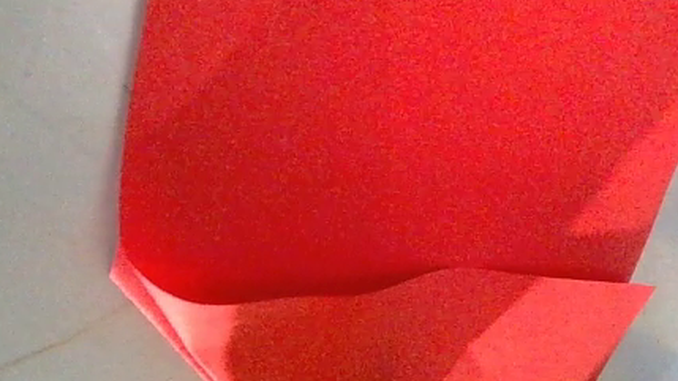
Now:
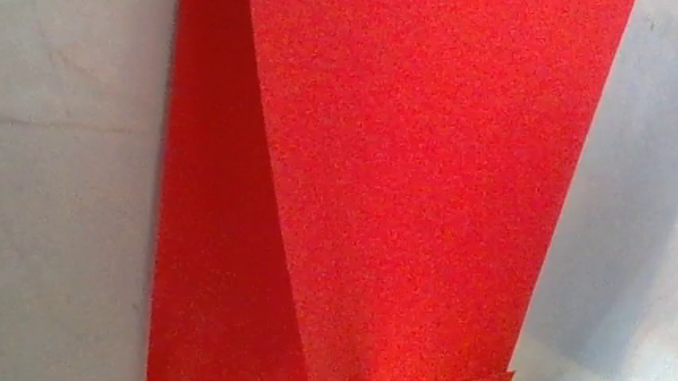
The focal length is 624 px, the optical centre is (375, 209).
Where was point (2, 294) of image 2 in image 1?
out of view
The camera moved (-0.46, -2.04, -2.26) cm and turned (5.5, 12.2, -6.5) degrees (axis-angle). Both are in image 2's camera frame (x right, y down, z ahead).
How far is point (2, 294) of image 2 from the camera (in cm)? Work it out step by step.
Same point in image 1: out of view, so can't triangulate
Depth ≈ 6.1 cm
